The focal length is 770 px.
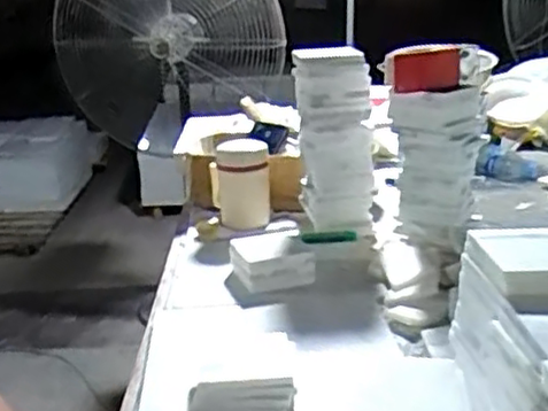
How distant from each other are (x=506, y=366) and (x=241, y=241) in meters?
0.614

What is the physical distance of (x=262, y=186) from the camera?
54.03 inches

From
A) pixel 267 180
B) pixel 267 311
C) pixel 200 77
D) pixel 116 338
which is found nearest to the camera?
pixel 267 311

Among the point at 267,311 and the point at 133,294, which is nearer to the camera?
the point at 267,311

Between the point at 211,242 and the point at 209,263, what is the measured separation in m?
0.061

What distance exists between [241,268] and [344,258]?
0.187 meters

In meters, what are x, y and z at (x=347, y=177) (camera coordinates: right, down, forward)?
(0.122, -0.047, 1.281)

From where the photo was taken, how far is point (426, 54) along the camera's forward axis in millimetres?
1135

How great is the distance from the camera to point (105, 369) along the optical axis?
2.518 meters

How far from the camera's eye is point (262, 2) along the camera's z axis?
2.117 meters

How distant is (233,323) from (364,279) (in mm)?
214

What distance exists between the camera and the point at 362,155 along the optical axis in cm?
127.7

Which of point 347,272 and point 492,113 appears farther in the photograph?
point 492,113

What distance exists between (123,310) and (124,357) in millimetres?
248

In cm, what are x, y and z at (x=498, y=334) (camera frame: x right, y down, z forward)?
(17.7, 10.2, 61.3)

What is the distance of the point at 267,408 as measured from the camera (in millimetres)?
796

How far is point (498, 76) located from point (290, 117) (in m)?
0.489

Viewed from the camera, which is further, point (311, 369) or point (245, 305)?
point (245, 305)

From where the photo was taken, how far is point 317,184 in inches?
49.55

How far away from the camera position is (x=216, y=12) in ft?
7.008

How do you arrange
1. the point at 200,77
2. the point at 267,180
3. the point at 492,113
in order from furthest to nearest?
1. the point at 200,77
2. the point at 492,113
3. the point at 267,180

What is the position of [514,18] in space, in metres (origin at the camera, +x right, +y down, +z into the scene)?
(0.676, -0.525, 2.181)

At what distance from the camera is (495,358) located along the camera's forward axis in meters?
0.635
